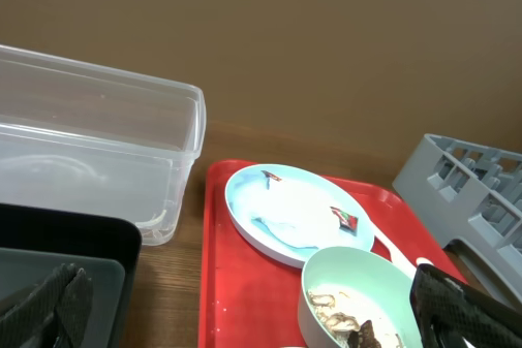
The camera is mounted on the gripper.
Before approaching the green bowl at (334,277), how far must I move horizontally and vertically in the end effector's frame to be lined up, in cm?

right 7.9, then down 16.8

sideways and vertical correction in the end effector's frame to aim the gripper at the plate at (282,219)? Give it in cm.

right 3.6, then down 16.6

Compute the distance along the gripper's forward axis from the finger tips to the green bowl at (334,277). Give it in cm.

17.0

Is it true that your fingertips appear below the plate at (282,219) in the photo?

yes

